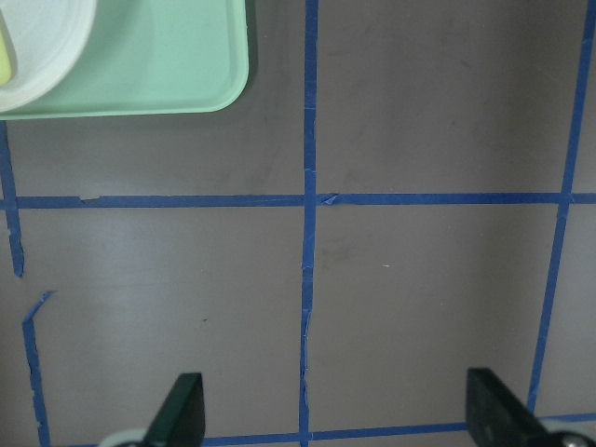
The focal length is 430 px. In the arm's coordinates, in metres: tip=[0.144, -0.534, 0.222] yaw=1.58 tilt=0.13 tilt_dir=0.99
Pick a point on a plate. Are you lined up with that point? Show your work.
Plate: pixel (48, 33)
Spot straight below the gripper: (288, 246)
Error right in the image ~ -0.175 m
Error up in the image ~ 0.175 m
Image right, in the arm's axes = (cos(yaw), sin(yaw)) = (cos(1.58), sin(1.58)) = (-0.009, 1.000)
Image up, in the arm's axes = (-sin(yaw), cos(yaw)) = (-1.000, -0.009)
Move = error right * image right + error up * image up = -0.175 * (-0.009, 1.000) + 0.175 * (-1.000, -0.009) = (-0.173, -0.177) m
Goal = tip + move = (0.144, -0.534) + (-0.173, -0.177) = (-0.029, -0.711) m
Distance to move = sqrt((-0.173)**2 + (-0.177)**2) = 0.248 m
Lined up (within 0.02 m)? 0.248 >= 0.02, so no
